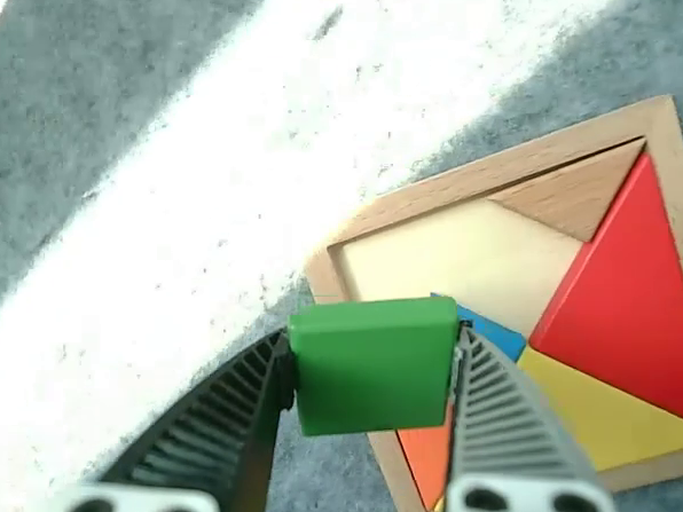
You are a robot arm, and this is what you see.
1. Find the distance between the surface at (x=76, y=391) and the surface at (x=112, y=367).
0.8 inches
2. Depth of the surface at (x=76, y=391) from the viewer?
8.0 inches
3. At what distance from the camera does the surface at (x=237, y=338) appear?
7.5 inches
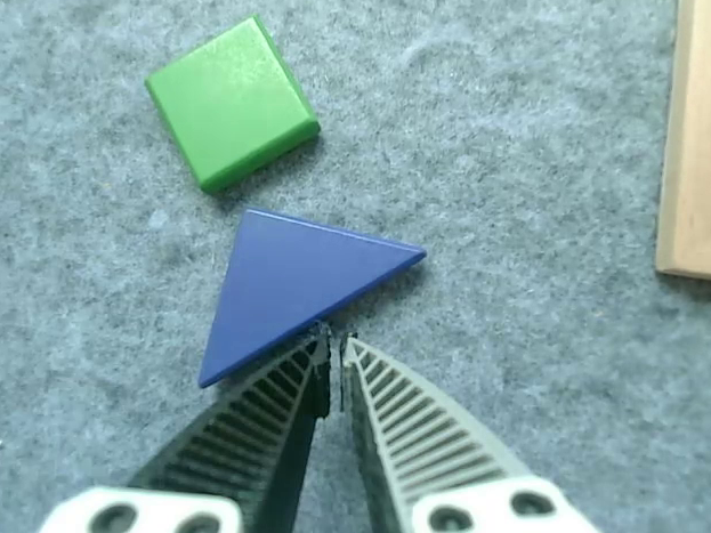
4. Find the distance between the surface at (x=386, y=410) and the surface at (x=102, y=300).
3.5 inches
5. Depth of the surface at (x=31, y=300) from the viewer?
5.6 inches
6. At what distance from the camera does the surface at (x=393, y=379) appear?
4.3 inches
